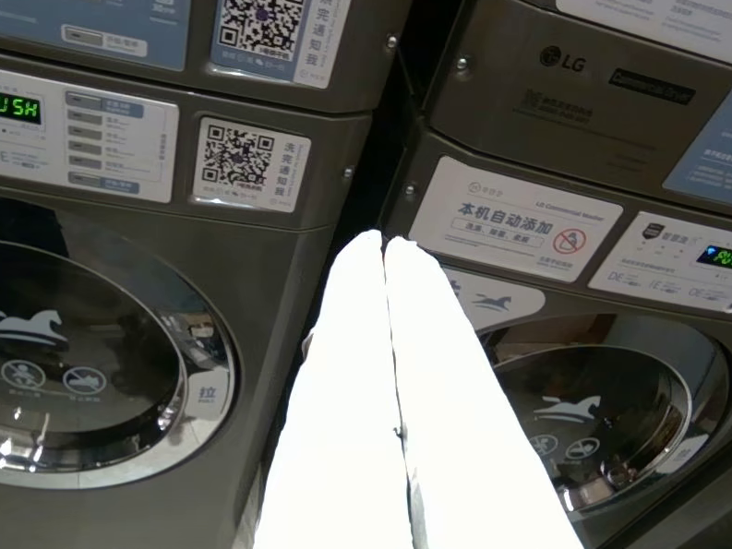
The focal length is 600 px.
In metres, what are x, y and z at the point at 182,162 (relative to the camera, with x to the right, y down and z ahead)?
(-0.170, -0.103, 0.555)

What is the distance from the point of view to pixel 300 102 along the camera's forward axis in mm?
529

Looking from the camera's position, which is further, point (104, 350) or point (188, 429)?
point (188, 429)

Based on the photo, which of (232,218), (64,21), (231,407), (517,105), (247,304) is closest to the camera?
(64,21)

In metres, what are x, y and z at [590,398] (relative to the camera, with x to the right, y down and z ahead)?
(0.309, 0.172, 0.857)

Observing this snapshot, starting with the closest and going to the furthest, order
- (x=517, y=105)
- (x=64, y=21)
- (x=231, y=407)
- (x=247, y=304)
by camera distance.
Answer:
(x=64, y=21)
(x=517, y=105)
(x=247, y=304)
(x=231, y=407)

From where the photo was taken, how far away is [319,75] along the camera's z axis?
1.689ft

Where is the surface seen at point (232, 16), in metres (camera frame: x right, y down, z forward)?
(-0.105, -0.202, 0.476)

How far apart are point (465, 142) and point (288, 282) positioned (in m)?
0.244

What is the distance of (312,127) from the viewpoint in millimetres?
549

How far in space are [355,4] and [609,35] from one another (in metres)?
0.202

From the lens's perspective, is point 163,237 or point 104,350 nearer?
point 163,237

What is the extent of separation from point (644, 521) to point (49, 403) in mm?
1080

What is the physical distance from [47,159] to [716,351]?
797 millimetres

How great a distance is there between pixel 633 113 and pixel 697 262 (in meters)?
0.215

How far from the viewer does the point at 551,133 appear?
556 millimetres

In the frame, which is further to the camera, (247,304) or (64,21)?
(247,304)

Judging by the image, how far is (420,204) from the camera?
0.618 metres

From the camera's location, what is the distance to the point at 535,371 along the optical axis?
811 millimetres

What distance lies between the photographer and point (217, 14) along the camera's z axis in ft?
1.553

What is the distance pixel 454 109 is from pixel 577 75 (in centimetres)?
10.4

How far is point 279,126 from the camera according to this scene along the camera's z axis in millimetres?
543

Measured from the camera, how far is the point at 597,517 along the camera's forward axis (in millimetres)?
1080
